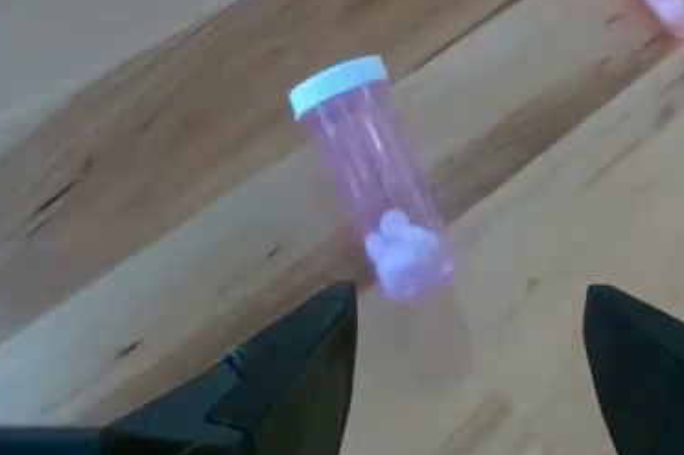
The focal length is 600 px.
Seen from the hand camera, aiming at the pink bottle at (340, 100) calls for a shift up.
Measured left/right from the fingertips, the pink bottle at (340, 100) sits 0.035 m to the left.
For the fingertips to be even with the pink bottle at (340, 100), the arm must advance 0.073 m.
